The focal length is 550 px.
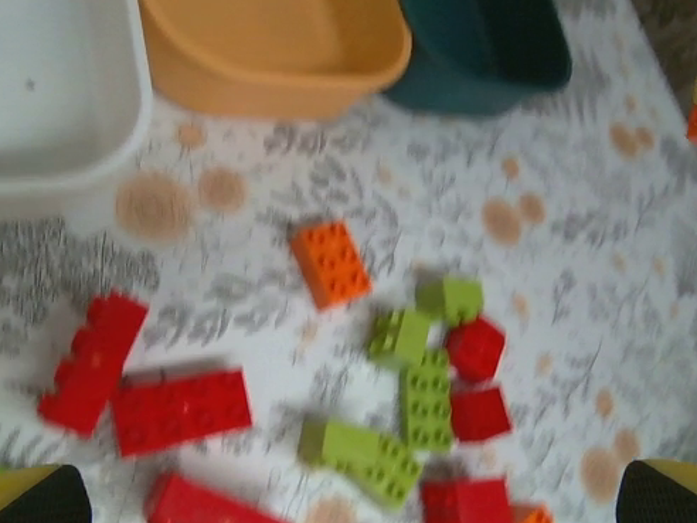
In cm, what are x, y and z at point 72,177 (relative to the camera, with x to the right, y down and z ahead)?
(-11.1, -3.4, 22.2)

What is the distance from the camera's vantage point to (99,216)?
0.942 feet

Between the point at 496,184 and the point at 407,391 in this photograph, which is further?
the point at 496,184

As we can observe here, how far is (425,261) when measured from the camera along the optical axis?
15.08 inches

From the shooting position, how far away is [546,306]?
42.7 cm

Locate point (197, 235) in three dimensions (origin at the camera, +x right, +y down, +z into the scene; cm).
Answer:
(-8.5, -1.4, 31.0)

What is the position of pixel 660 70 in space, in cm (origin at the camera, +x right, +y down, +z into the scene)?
(35.7, -21.8, 63.9)

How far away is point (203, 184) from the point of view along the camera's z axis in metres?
0.321

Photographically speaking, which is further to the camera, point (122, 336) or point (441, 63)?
point (441, 63)

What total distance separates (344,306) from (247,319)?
6.4cm

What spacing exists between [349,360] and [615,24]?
0.525 meters

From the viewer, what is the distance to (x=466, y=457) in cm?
34.9

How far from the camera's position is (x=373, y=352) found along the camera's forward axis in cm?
32.9

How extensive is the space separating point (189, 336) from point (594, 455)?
308mm

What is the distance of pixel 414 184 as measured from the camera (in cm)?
40.0

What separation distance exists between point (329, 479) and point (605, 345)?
269 millimetres

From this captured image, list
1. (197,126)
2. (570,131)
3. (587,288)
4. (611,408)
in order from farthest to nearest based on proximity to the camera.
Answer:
1. (570,131)
2. (587,288)
3. (611,408)
4. (197,126)

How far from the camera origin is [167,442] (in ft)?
0.819

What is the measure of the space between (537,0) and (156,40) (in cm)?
32.0

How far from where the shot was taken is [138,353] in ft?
0.900

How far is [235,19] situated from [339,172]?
0.120 meters

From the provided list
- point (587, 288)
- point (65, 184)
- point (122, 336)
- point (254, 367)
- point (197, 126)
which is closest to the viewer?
point (65, 184)

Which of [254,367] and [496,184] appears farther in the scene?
[496,184]
